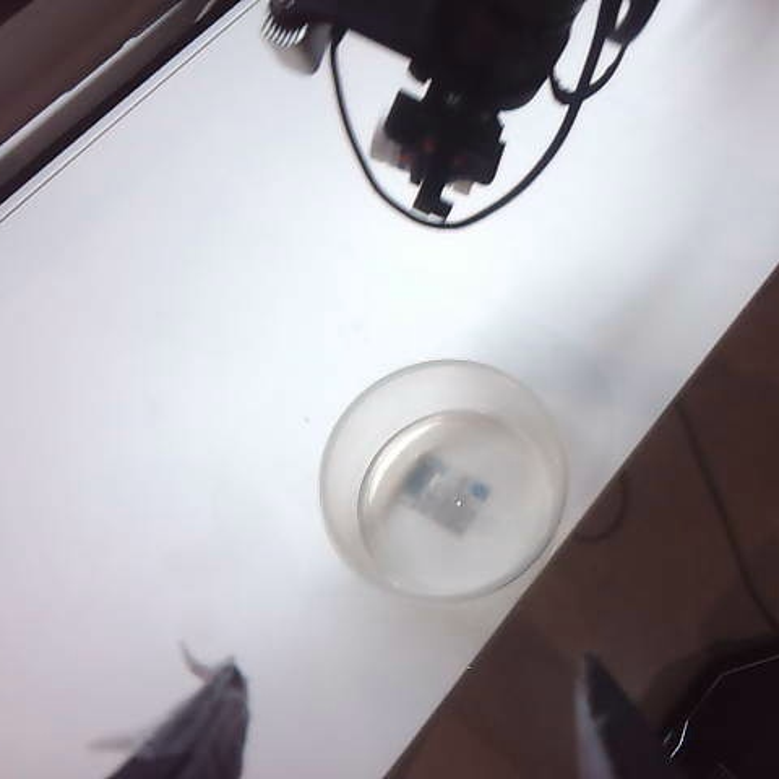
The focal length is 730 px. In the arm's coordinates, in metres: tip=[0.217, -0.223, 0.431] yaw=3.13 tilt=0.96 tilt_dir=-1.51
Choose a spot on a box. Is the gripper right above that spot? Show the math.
Box: at (443, 479)
Where the gripper would land: (542, 747)
Gap right in the picture ≈ -0.056 m
Gap up in the picture ≈ 0.166 m
Picture right, in the arm's axes = (cos(yaw), sin(yaw)) = (cos(3.13), sin(3.13)) = (-1.000, 0.012)
Picture up, in the arm's axes = (-sin(yaw), cos(yaw)) = (-0.012, -1.000)
Move = gap right × picture right + gap up × picture up = -0.056 × (-1.000, 0.012) + 0.166 × (-0.012, -1.000) = (0.054, -0.167) m
New position = tip + move = (0.217, -0.223) + (0.054, -0.167) = (0.271, -0.390) m
Distance to move = √(0.054² + (-0.167)²) = 0.176 m
Lined up (within 0.02 m)? 0.176 ≥ 0.02, so no
